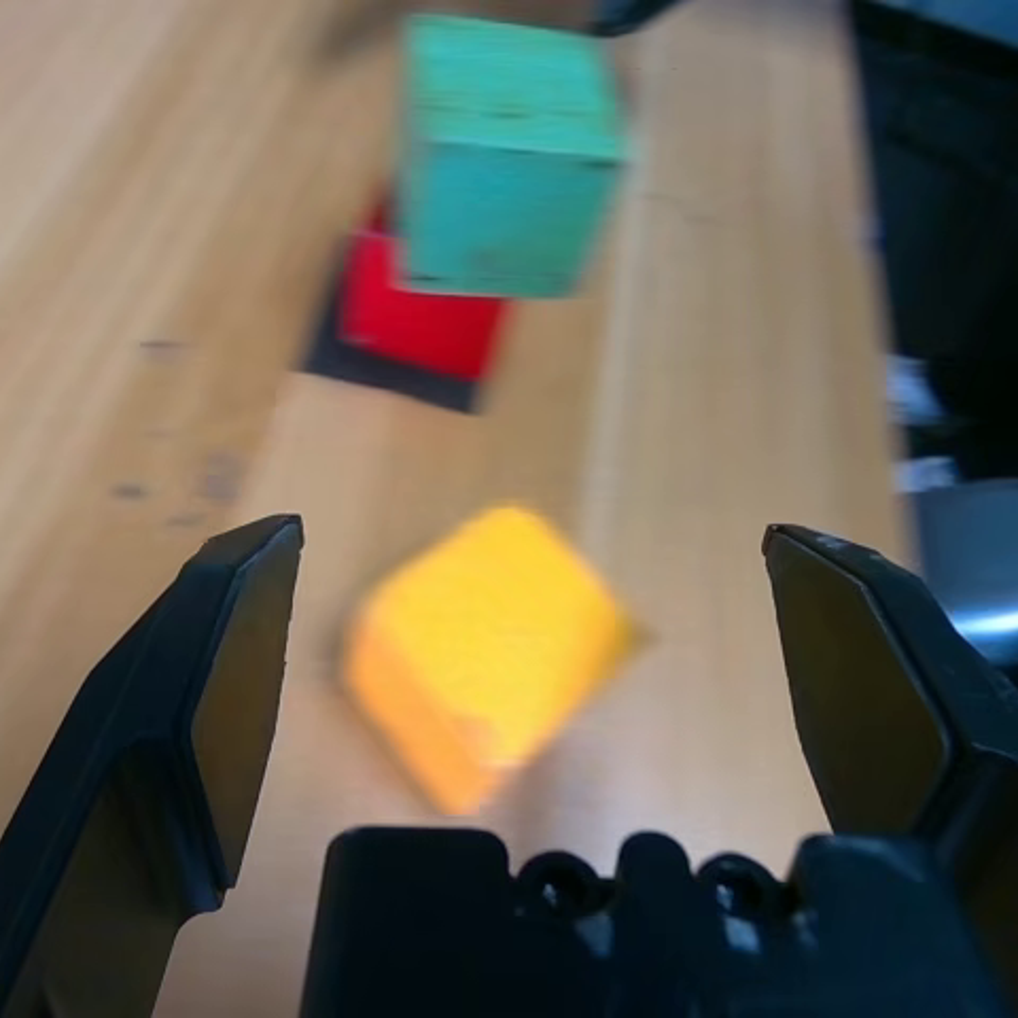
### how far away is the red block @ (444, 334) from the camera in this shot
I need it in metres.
0.213 metres

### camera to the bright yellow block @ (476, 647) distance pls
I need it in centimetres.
14.1 centimetres

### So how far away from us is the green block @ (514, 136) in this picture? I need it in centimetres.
15.2 centimetres

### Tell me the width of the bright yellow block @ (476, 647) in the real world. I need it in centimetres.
5.3 centimetres

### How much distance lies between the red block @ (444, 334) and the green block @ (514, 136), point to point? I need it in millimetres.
67 millimetres

